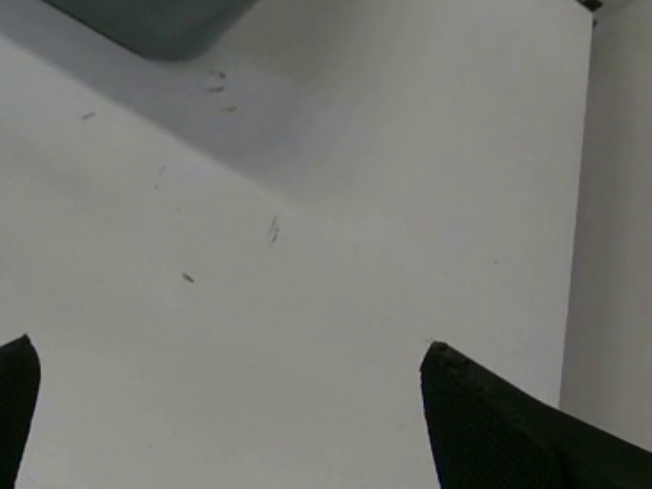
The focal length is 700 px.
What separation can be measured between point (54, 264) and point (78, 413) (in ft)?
0.230

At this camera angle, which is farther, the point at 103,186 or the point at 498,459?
the point at 103,186

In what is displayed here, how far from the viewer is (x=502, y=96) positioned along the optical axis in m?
0.544

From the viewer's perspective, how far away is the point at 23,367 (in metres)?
0.136

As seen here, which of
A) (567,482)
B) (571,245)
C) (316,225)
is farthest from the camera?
(571,245)

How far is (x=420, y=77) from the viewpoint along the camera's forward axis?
50.0cm

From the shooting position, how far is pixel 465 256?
0.467m

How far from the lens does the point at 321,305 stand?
392 millimetres

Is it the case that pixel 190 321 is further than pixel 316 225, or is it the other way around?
pixel 316 225

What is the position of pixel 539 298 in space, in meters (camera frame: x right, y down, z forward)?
(0.145, 0.038, 0.494)

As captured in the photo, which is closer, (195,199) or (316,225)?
(195,199)

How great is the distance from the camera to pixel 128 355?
1.054 feet

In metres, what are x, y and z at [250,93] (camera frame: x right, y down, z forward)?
(-0.045, -0.090, 0.413)

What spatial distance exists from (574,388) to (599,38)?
33.9 centimetres

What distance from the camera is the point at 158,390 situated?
32.4cm

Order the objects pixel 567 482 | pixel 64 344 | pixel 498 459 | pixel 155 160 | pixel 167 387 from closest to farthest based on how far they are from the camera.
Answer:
pixel 567 482 → pixel 498 459 → pixel 64 344 → pixel 167 387 → pixel 155 160

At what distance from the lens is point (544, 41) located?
599mm

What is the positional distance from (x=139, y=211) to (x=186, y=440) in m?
0.117

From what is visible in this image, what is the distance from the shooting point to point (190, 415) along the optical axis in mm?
329

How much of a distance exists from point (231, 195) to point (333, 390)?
12.0 cm

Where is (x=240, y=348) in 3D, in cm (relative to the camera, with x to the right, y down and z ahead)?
(-4.5, 5.4, 35.5)

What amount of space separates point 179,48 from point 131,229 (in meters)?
0.101

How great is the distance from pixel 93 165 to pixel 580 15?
0.482m
